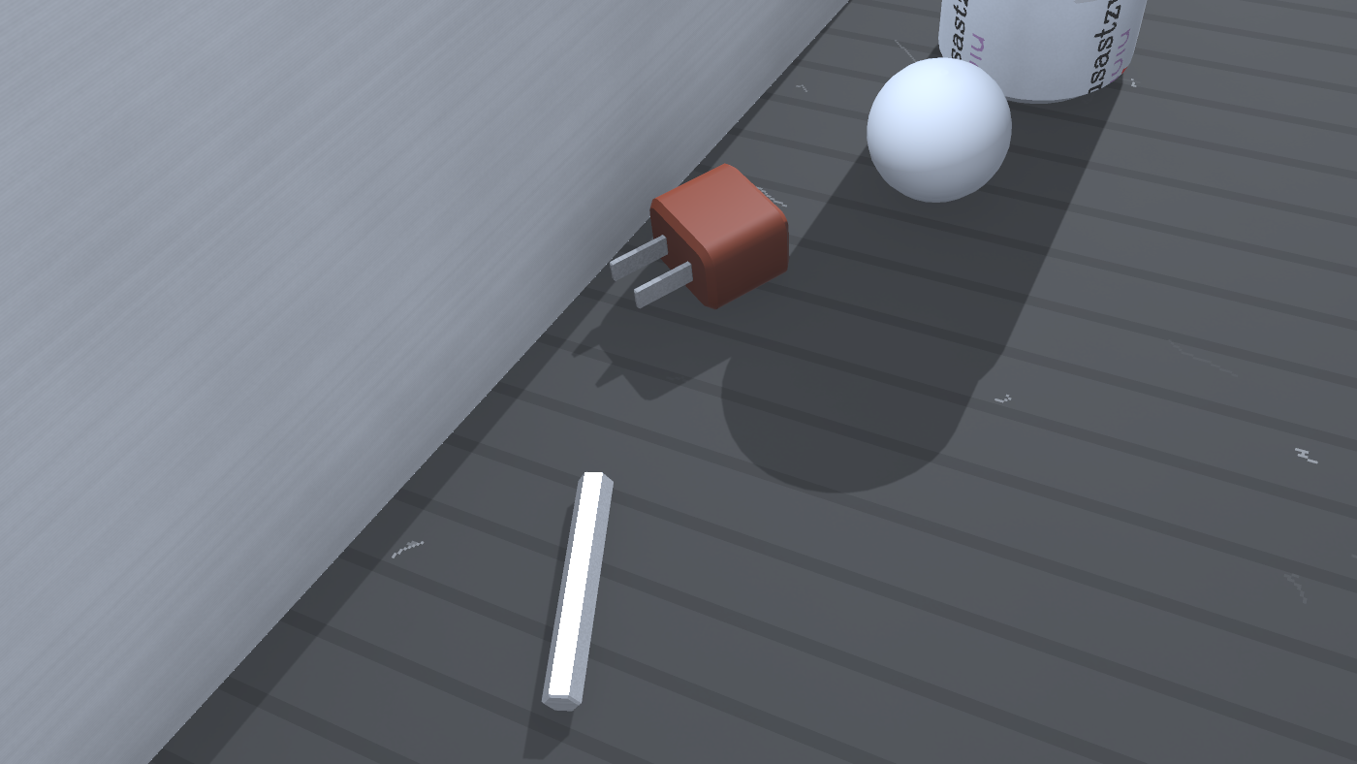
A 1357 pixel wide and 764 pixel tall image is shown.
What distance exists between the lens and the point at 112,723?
24.3 centimetres

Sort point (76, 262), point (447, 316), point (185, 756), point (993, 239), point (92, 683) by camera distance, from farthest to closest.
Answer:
point (993, 239), point (447, 316), point (185, 756), point (92, 683), point (76, 262)

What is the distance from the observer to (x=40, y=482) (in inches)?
8.04

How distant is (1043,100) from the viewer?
35.8 centimetres

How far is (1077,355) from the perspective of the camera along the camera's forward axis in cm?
30.4

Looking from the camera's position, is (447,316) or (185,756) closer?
(185,756)

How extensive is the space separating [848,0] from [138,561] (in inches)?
11.60

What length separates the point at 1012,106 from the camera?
0.367m

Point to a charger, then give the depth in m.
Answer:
(710,240), 0.309 m

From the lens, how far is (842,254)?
0.334m

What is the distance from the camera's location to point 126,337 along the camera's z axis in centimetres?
20.7

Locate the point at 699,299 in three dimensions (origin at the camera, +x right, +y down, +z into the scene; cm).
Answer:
(0.6, -2.3, 32.4)

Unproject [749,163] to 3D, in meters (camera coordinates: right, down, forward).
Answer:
(0.022, -0.067, 0.361)

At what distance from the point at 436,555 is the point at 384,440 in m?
0.030

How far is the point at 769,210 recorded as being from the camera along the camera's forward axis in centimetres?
31.4

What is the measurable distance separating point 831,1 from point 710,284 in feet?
0.456

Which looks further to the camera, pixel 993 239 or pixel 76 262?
pixel 993 239

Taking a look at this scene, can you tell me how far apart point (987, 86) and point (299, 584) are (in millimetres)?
217
